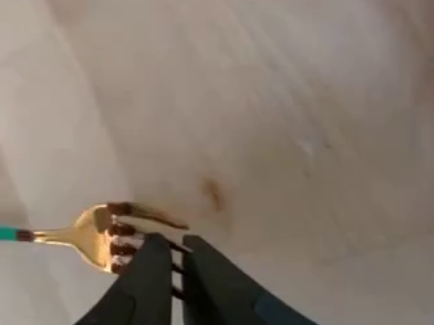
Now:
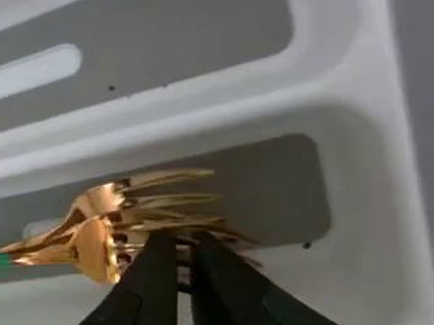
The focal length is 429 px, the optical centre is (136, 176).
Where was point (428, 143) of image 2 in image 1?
out of view
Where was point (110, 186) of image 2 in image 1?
moved
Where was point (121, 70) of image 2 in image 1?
out of view
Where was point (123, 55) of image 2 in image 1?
out of view
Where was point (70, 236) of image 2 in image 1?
moved
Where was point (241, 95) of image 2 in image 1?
out of view
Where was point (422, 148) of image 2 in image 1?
out of view
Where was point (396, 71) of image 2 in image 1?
out of view
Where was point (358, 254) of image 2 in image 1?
out of view
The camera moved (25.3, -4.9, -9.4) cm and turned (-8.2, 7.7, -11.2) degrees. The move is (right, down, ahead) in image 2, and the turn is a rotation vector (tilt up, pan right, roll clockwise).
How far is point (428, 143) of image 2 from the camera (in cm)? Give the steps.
In image 1: out of view, so can't triangulate
Depth ≈ 12.3 cm
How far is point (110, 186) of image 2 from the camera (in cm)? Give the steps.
In image 1: it moved, so can't triangulate
Depth ≈ 14.2 cm
